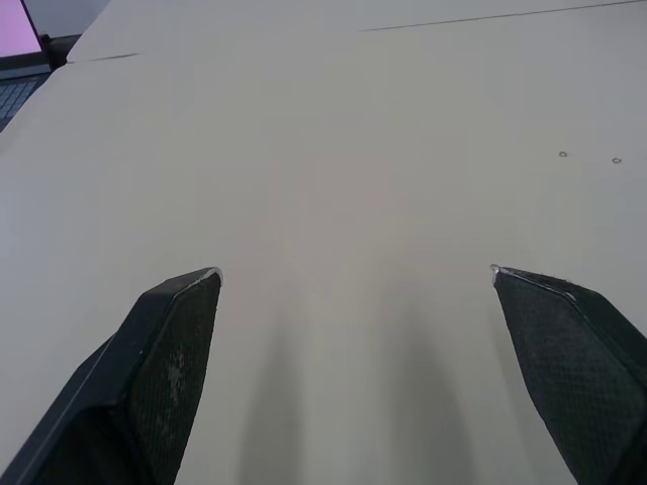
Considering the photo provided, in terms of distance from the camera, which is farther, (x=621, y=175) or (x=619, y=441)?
(x=621, y=175)

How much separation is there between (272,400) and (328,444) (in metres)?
0.02

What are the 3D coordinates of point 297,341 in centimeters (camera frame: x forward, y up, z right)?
(13.6, -3.4, -0.9)

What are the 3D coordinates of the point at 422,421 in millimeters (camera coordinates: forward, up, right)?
(115, -52, 28)

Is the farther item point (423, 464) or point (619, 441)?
point (423, 464)

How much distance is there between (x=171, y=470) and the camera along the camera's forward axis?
0.225 feet

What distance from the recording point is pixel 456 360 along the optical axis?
12.5cm

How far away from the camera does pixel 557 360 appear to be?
0.244ft

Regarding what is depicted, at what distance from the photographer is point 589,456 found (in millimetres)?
66

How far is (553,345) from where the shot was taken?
0.07 m

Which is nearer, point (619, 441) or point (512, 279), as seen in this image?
point (619, 441)

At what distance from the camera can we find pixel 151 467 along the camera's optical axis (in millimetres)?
61

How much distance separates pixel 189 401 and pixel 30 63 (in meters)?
0.73

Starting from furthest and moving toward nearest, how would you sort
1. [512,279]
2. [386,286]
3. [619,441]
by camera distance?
[386,286]
[512,279]
[619,441]

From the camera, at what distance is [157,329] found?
2.59 inches

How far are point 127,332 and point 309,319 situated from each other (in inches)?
3.18

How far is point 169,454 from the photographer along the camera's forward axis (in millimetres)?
68

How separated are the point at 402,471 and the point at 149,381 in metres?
0.08

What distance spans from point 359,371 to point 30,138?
0.25 metres

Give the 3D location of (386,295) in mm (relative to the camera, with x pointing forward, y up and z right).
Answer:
(143, -19, 22)

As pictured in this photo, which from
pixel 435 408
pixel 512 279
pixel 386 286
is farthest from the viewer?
pixel 386 286

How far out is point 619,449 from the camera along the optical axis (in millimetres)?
60
